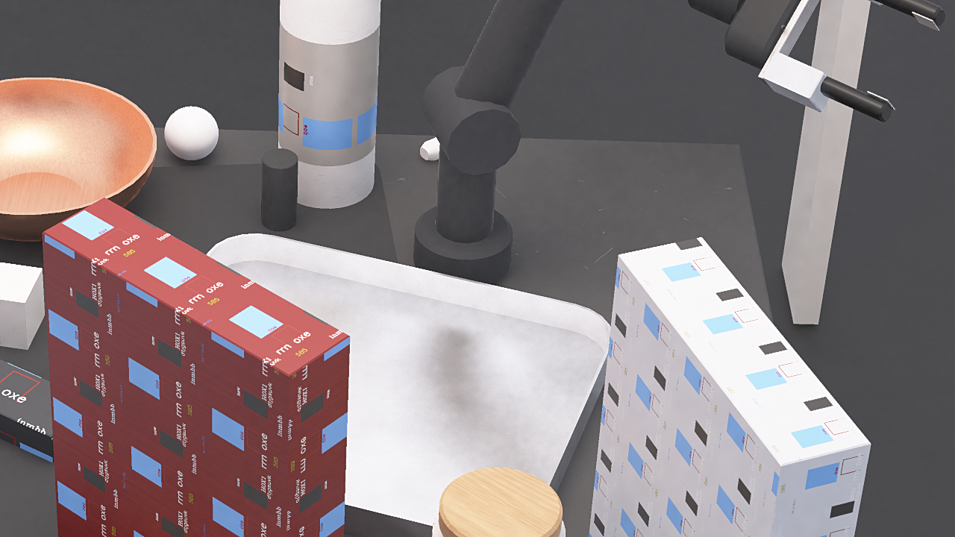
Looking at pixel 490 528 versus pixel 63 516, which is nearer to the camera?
pixel 490 528

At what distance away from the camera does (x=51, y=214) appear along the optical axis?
6.453 ft

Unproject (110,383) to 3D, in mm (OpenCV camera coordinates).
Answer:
(-221, 69, 1609)

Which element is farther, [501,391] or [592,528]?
[501,391]

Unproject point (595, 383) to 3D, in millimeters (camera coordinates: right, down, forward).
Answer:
(84, 82, 1892)

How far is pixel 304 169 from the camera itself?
2.07m

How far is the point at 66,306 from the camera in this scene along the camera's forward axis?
1604mm

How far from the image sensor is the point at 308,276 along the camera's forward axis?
2010 millimetres

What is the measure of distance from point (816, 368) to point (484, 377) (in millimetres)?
1601

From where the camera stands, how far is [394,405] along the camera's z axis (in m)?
1.89

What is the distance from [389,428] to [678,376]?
405 millimetres

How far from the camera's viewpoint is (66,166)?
6.906 ft

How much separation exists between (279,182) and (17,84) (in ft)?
0.79

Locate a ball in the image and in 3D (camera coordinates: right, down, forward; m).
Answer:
[191, 133], at (-0.225, -0.106, 2.102)

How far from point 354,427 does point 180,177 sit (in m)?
0.34

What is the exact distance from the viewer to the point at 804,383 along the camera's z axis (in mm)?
1466

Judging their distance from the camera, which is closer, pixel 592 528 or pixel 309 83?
pixel 592 528

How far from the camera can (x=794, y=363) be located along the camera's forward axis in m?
1.48
